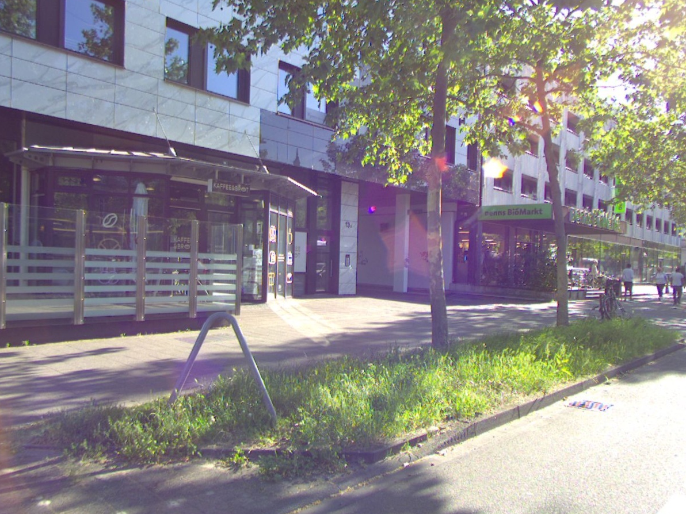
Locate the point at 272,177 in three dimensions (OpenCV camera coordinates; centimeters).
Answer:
(-196, -210, 1559)

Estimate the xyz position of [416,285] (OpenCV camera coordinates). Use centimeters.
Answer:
(359, 138, 2938)

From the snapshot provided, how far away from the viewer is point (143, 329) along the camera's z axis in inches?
391

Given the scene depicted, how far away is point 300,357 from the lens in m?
8.14

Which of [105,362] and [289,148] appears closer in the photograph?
[105,362]

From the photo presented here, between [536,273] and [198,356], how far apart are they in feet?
69.3

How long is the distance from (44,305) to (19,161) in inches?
196

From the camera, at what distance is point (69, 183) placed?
40.0 ft

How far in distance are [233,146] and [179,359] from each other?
9.55 meters

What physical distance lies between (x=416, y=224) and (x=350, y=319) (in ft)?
55.9

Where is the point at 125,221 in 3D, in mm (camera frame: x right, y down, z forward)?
(-5110, -806, 12884)

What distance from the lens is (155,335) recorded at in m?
9.61

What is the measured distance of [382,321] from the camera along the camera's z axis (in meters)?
13.4

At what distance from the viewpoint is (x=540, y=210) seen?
26.8 m

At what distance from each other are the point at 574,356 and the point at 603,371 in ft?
1.47

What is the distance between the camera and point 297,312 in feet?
47.1

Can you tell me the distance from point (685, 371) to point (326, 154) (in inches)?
486

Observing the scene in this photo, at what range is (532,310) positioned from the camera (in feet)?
59.9

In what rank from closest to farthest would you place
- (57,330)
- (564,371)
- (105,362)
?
(105,362) → (564,371) → (57,330)

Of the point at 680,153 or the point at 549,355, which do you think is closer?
the point at 549,355

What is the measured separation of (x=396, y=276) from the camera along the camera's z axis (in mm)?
25779

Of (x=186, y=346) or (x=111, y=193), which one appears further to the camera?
(x=111, y=193)

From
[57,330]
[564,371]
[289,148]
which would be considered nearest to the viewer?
[564,371]
